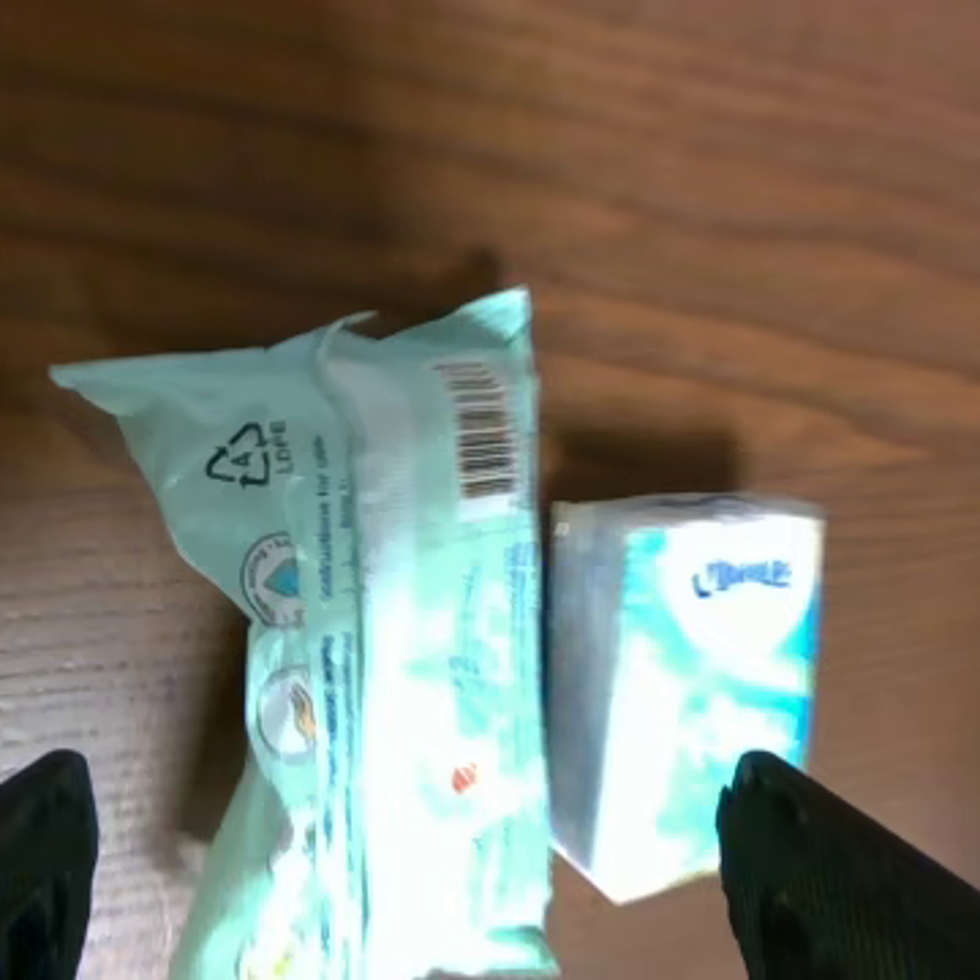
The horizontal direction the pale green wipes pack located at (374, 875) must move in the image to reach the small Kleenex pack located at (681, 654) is right.
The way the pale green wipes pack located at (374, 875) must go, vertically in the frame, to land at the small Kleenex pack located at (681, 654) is up.
